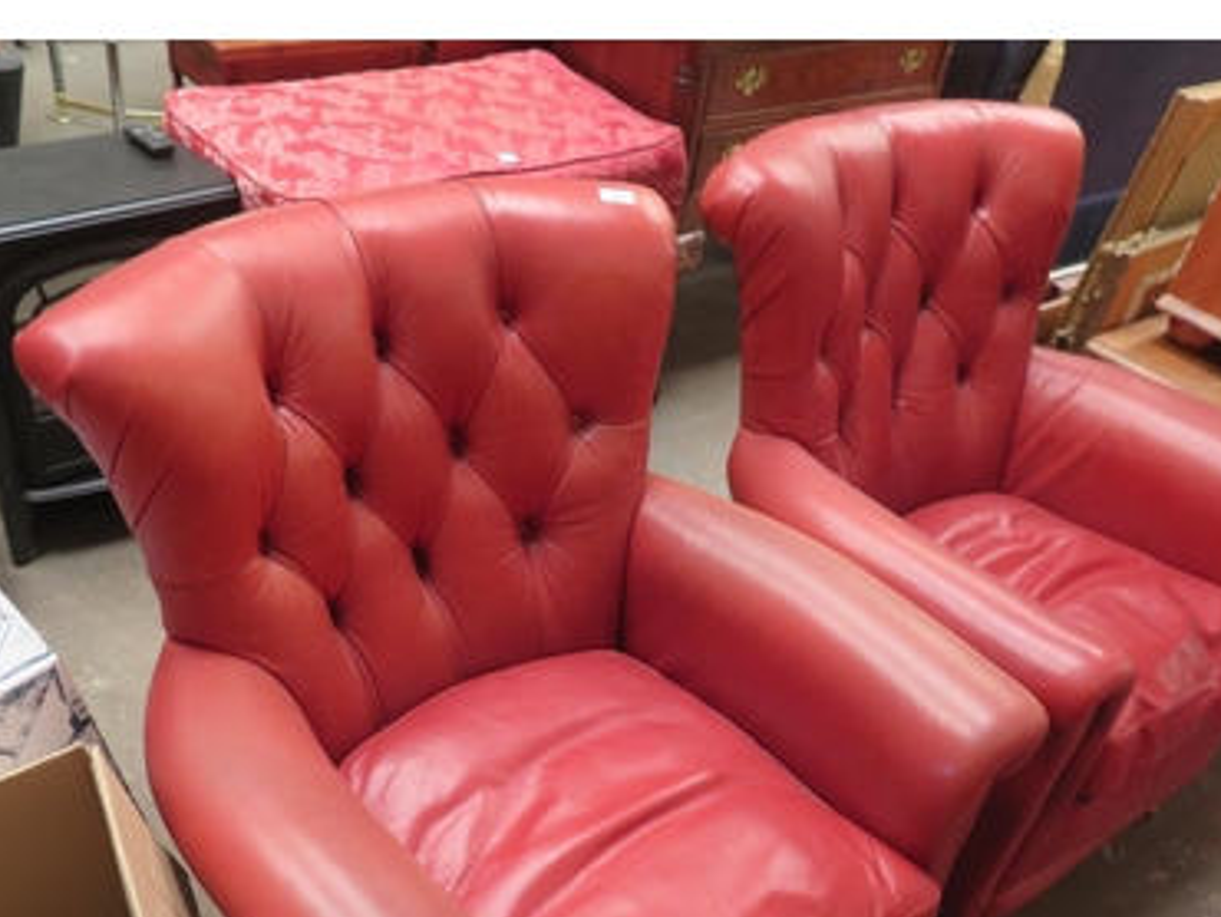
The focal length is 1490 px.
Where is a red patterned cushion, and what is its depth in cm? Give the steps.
Location: (424, 130)
Edges: (166, 130), (674, 130)
Span in pixels = 674 - 166 = 508 px
Real span ≈ 78.3 cm
Distance = focal length * real span / span in pixels = 1490 * 78.3 / 508 = 229.7 cm
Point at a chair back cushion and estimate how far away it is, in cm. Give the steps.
Location: (381, 430)
Edges: (110, 476), (651, 377)
Span in pixels = sqrt((651 - 110)^2 + (476 - 377)^2) = 550 px
Real span ≈ 52.5 cm
Distance = focal length * real span / span in pixels = 1490 * 52.5 / 550 = 142.2 cm
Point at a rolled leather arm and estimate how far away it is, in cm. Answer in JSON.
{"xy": [351, 915], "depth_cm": 112.8}
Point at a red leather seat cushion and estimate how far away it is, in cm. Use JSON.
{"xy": [641, 879], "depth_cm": 134.6}
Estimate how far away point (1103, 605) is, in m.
1.740
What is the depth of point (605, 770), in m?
1.453
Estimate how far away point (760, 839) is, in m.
1.391
